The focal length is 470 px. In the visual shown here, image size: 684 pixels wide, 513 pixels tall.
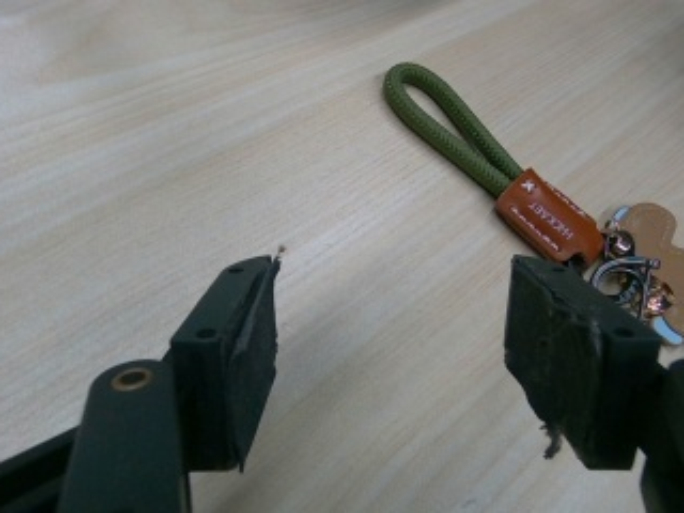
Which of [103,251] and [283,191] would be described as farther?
[283,191]

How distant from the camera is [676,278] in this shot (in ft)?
0.563

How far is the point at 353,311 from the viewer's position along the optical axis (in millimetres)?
145

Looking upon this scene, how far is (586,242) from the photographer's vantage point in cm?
16.2

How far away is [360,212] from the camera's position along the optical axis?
16.2 cm

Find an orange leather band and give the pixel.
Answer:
(546, 214)

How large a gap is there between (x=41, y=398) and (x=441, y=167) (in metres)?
0.148

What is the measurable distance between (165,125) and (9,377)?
0.294 feet

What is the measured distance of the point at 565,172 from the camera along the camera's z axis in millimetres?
195

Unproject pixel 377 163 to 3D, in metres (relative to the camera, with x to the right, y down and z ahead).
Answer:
(0.013, -0.035, 0.174)

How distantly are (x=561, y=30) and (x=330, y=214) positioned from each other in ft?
0.596

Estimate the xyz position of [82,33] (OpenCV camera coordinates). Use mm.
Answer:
(-94, -81, 170)

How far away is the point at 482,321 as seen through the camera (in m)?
0.154

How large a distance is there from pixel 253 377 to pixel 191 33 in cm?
15.5

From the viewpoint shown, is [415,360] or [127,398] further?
[415,360]

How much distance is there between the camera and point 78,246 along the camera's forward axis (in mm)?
135

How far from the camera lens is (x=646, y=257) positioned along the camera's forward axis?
168 millimetres

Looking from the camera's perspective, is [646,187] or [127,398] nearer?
[127,398]
